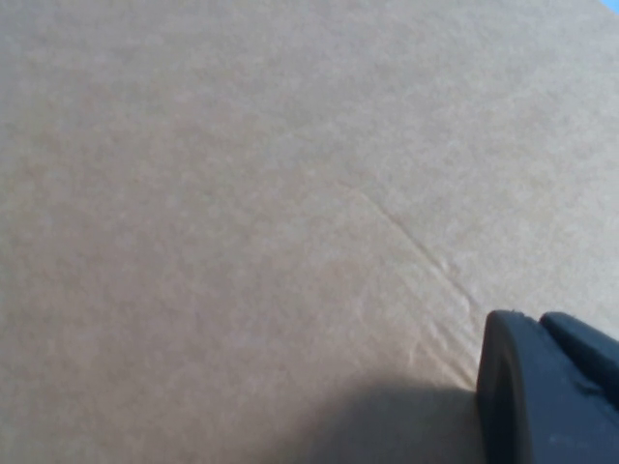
Please tell me the depth of the point at (375,35) as seen from the camera.
Estimated at 179 mm.
I want to know how far the point at (245,183) is from the camera.
Approximately 134 mm.
Taking 200 mm as the threshold, is the point at (364,301) beyond it from the camera? True or false?
false
Between the point at (536,332) and the point at (541,202), which is at greater depth?
It would be the point at (541,202).
Has the point at (78,367) got more than 200 mm of space between it and the camera? True or false?
false
